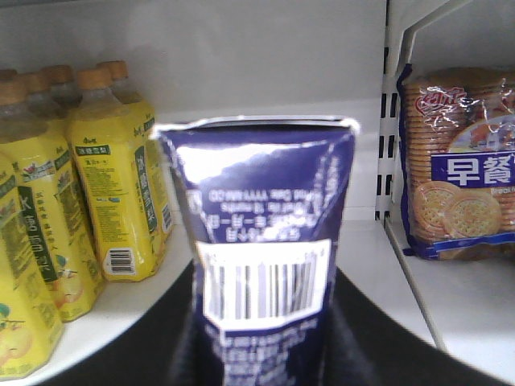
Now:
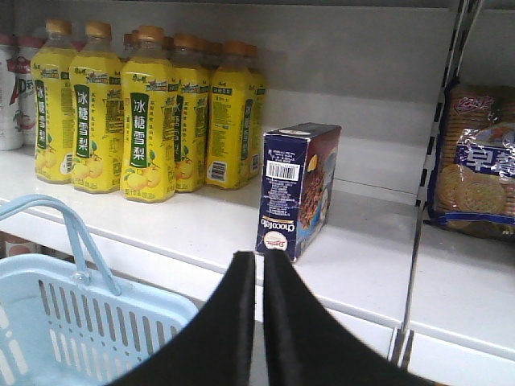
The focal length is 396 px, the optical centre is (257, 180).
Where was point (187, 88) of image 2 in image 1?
[32, 172]
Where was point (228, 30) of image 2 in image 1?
[71, 40]
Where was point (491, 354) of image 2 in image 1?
out of view
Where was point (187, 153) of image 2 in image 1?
[66, 264]
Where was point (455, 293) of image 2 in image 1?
out of view
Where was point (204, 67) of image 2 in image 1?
[51, 115]
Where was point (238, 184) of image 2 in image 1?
[155, 268]
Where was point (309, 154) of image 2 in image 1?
hidden
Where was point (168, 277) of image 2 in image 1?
out of view
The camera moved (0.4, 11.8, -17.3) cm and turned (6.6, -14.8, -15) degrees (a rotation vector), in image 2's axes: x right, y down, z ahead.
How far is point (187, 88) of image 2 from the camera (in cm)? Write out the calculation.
Same point in image 1: (32, 172)
Lens distortion: small
Without the rotation = (32, 172) rotated by (-6.6, 14.8, 15) degrees = (155, 176)
Shift in y = 176 - 88 = 88 px
Pixels from centre = 176 - 180 = -4 px
Depth = (focal length * move down - pixels from centre * move ahead) / shift = (396 * 11.8 - (-4) * (-17.3)) / 88 = (4672.8 - 69.2) / 88 = 4603.6 / 88 = 52.3 cm
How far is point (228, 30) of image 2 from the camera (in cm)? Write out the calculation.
Same point in image 1: (71, 40)
Lens distortion: small
Without the rotation = (71, 40) rotated by (-6.6, 14.8, 15) degrees = (219, 71)
Shift in y = 71 - 30 = 41 px
Pixels from centre = 71 - 180 = -109 px
Depth = (focal length * move down - pixels from centre * move ahead) / shift = (396 * 11.8 - (-109) * (-17.3)) / 41 = (4672.8 - 1885.7) / 41 = 2787.1 / 41 = 68.0 cm
